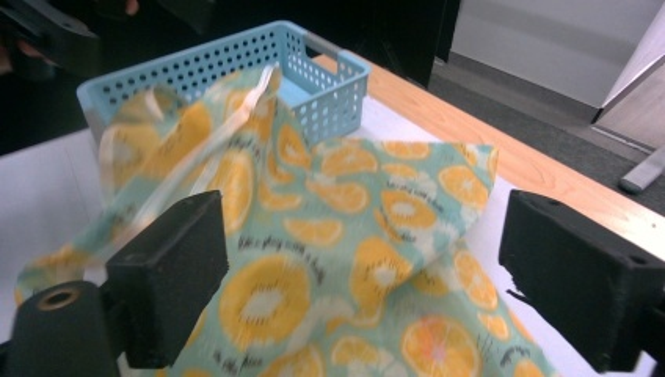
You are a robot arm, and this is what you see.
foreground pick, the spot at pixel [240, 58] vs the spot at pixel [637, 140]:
the spot at pixel [240, 58]
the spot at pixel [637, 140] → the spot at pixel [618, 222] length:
5 ft
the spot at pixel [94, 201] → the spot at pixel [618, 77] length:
6 ft
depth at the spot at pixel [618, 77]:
4 ft
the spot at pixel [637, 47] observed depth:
4 ft
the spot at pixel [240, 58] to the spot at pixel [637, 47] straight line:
5 ft
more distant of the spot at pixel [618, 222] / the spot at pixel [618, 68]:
the spot at pixel [618, 68]
